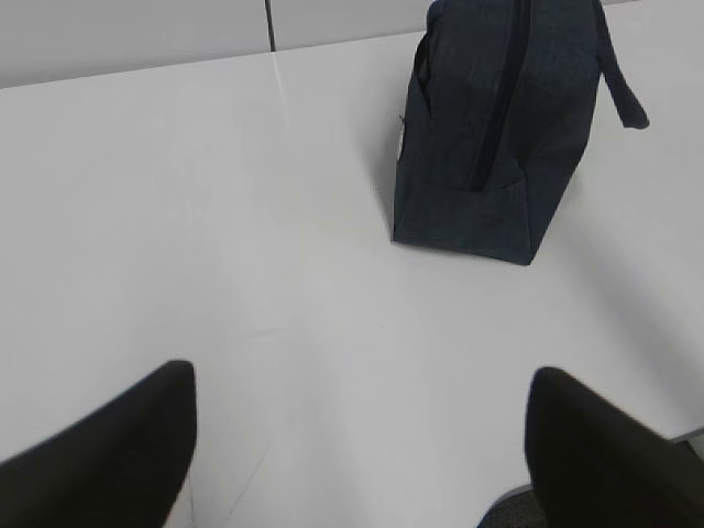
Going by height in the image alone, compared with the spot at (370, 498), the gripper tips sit higher.
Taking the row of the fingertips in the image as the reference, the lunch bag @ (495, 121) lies above it.
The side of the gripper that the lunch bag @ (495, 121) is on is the right.
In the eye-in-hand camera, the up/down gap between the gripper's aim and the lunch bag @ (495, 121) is 0.025 m up.
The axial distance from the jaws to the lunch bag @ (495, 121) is 0.261 m.
